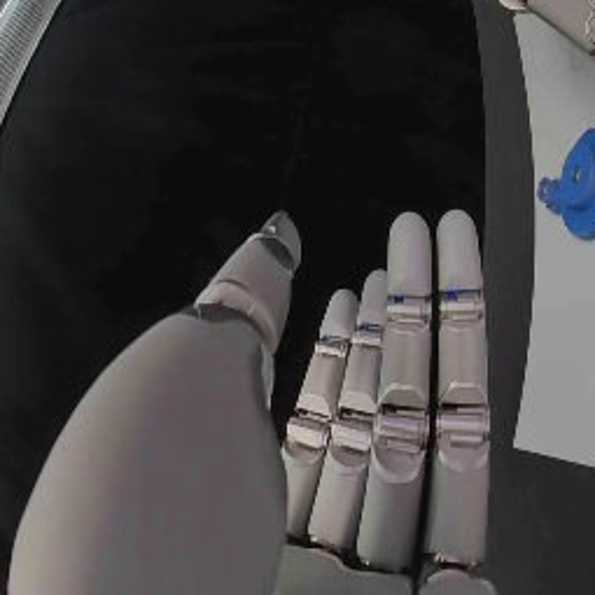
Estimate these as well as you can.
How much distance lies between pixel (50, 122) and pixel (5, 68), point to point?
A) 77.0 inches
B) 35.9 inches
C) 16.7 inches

C) 16.7 inches

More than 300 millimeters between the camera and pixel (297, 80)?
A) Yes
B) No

A) Yes

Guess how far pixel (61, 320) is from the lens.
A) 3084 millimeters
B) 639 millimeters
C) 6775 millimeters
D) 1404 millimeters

B) 639 millimeters

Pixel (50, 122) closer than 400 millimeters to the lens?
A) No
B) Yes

A) No

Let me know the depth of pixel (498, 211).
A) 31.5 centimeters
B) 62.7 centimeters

A) 31.5 centimeters

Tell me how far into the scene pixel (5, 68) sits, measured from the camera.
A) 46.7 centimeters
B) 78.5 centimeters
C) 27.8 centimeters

B) 78.5 centimeters

